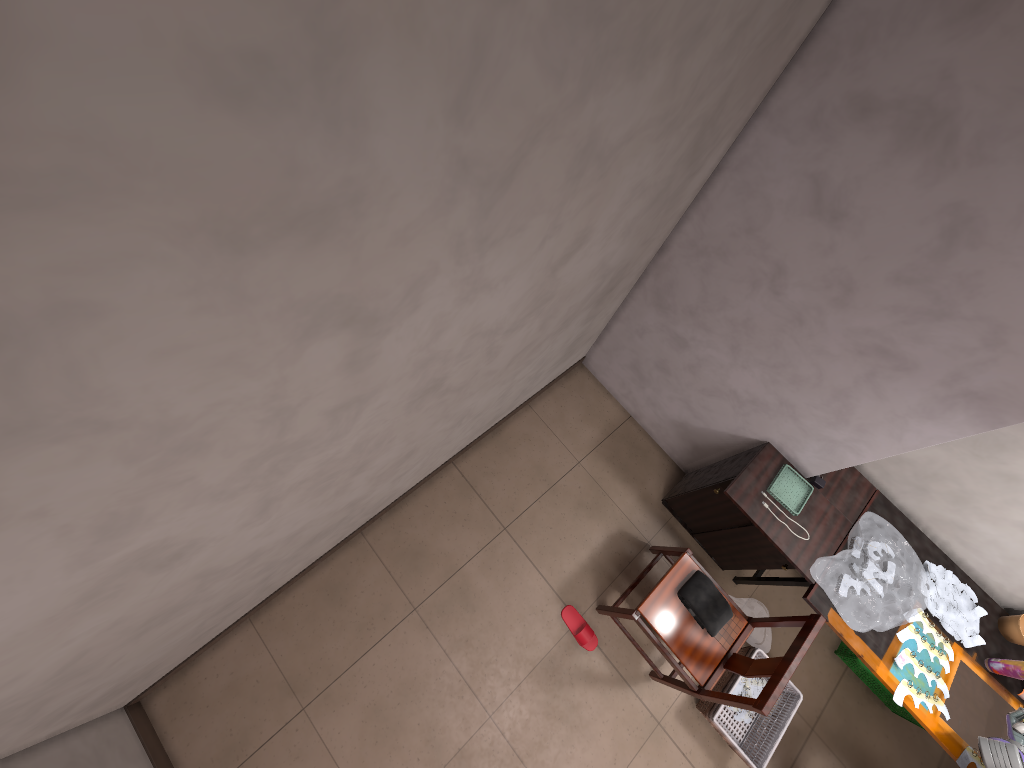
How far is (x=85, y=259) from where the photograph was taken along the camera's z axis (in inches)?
15.28

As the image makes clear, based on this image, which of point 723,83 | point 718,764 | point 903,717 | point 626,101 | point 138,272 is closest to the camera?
point 138,272

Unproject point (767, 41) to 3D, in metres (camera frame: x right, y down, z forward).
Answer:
(0.603, -0.808, 0.997)

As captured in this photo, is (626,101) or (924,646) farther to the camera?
(924,646)

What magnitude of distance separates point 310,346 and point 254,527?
76.2 centimetres

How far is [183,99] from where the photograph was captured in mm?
346

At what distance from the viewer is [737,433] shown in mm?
2137

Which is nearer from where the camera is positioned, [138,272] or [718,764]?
[138,272]

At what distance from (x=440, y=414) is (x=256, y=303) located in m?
1.030

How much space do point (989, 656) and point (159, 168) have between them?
9.838 ft

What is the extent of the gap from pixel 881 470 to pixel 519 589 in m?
1.830

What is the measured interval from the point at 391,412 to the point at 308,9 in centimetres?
96.0

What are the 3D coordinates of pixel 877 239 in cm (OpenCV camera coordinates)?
(109.1, -43.1, 126.2)

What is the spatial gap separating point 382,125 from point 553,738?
2.522m

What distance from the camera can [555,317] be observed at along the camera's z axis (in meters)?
1.603

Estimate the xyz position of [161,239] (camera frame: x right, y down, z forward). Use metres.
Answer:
(-0.348, -0.143, 0.420)

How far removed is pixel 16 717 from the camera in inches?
42.86

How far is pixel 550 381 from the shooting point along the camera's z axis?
2.667 meters

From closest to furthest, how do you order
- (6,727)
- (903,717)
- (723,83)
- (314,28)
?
(314,28), (723,83), (6,727), (903,717)

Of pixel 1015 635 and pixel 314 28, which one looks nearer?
pixel 314 28

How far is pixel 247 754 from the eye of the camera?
180.7cm

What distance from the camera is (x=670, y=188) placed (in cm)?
134.6

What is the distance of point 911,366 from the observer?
1.380 meters
